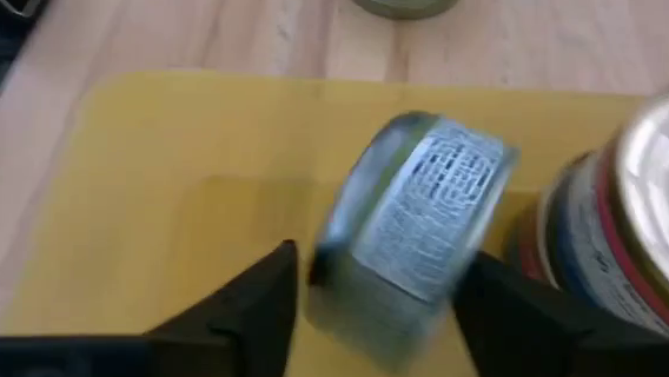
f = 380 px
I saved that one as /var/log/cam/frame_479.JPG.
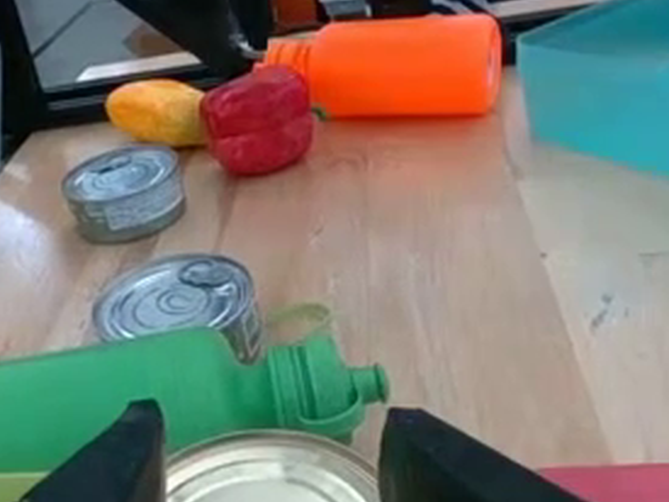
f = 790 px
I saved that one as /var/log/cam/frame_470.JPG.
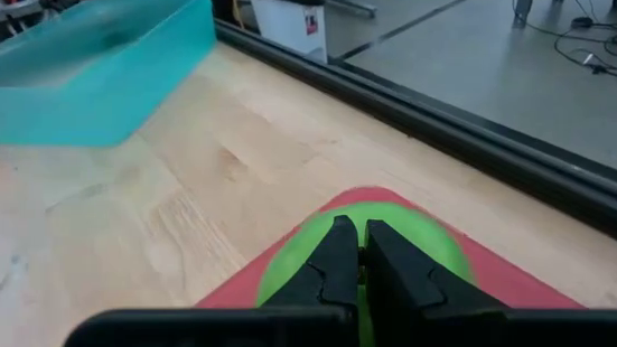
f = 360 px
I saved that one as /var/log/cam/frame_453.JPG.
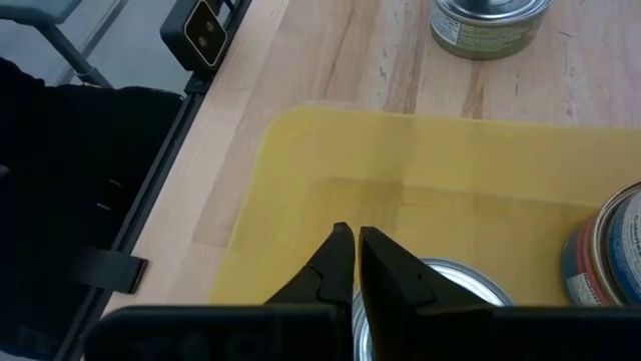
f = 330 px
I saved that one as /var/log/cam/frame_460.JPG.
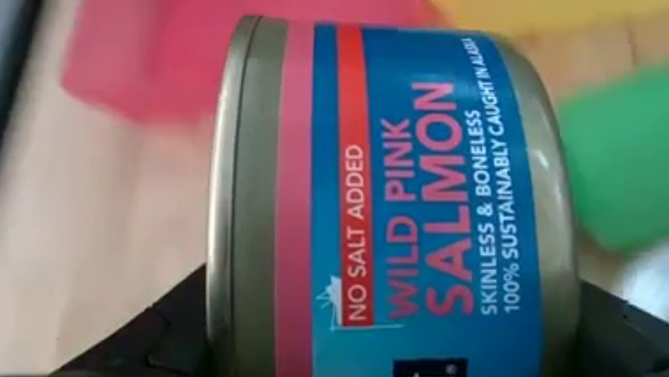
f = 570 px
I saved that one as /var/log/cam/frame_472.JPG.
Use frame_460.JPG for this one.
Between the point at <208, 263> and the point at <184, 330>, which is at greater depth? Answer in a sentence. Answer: When the point at <208, 263> and the point at <184, 330> are compared by camera distance, the farther is the point at <208, 263>.
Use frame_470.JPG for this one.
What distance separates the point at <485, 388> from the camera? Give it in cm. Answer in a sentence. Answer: Seen from the camera, the point at <485, 388> lies at a depth of 36.6 centimeters.
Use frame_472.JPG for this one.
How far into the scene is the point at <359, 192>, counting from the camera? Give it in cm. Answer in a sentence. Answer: The distance between the lens and the point at <359, 192> is 6.8 centimeters.
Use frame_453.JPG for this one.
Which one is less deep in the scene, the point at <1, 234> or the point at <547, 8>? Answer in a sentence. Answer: Comparing the point at <1, 234> with the point at <547, 8>, the nearer to the camera is the point at <1, 234>.
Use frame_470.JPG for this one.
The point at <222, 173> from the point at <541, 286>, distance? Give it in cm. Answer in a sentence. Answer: The 3D distance between the point at <222, 173> and the point at <541, 286> comes to 26.8 centimeters.
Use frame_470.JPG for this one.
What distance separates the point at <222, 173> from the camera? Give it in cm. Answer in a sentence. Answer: The picture puts the point at <222, 173> at a depth of 60.1 centimeters.
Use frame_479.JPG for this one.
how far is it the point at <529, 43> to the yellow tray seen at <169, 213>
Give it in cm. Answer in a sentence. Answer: As the crow flies, the point at <529, 43> to the yellow tray seen at <169, 213> is 22.4 centimeters.
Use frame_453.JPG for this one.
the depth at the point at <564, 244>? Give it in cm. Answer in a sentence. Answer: Measured from the camera, the point at <564, 244> is 19.4 centimeters away.
